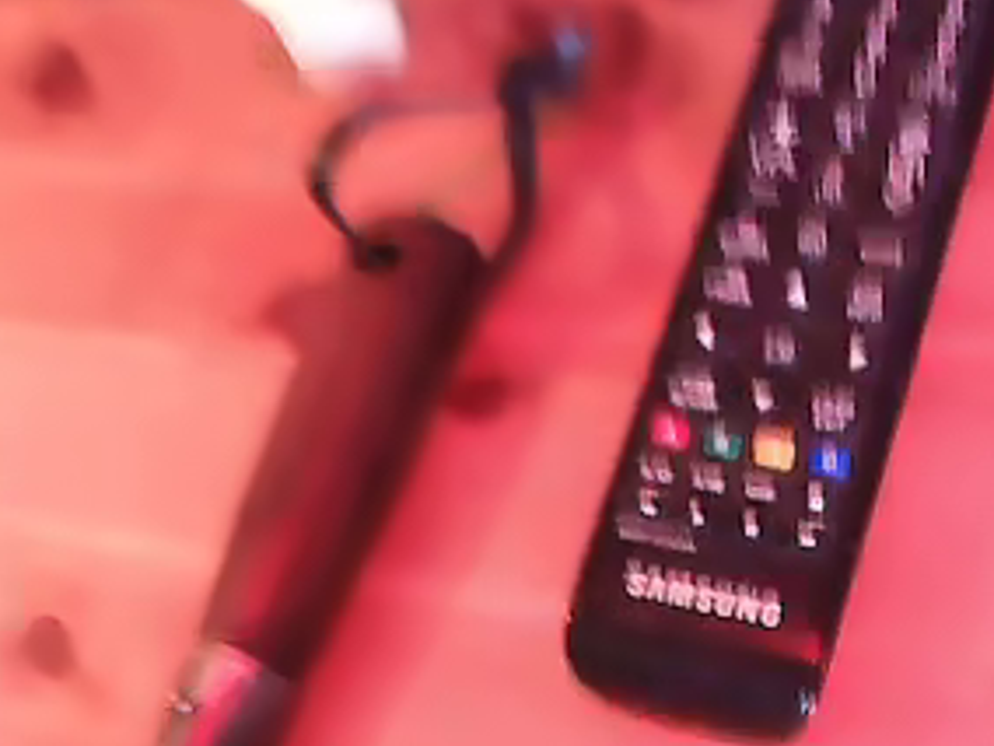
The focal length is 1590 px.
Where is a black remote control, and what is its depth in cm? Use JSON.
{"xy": [712, 593], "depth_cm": 27.4}
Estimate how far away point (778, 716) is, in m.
0.270
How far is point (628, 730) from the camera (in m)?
0.293
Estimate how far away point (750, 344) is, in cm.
29.0
